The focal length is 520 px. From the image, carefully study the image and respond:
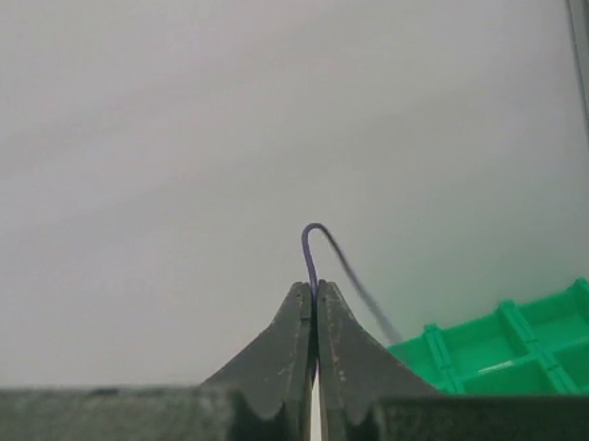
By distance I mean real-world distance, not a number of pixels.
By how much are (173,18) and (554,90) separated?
0.539m

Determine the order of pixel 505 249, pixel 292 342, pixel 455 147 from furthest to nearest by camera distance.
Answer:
pixel 505 249 > pixel 455 147 > pixel 292 342

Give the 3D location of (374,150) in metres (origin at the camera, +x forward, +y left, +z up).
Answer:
(0.777, -0.119, 0.104)

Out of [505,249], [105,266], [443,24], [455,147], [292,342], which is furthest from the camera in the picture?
[105,266]

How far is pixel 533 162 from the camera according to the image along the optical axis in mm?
751

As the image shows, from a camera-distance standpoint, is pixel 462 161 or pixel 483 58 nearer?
pixel 483 58

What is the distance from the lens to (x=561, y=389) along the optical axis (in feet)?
1.962

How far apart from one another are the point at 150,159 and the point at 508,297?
621 millimetres

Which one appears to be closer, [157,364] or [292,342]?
[292,342]

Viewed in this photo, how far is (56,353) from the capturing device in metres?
1.027

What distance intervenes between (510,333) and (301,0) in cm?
56.1

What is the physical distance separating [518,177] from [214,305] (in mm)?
547

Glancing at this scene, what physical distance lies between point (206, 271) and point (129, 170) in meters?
0.211

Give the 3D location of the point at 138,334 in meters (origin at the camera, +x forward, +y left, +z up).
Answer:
(0.980, 0.289, -0.213)

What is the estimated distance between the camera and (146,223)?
2.886 ft

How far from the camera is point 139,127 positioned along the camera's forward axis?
812 millimetres

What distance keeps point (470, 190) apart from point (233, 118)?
0.373 m

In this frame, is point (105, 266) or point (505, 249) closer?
point (505, 249)

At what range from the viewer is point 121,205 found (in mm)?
872

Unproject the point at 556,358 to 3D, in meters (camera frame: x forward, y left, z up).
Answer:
(0.653, -0.338, -0.179)

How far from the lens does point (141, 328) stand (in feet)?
3.194

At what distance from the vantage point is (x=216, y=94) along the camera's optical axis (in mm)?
775

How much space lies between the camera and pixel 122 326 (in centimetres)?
97.8
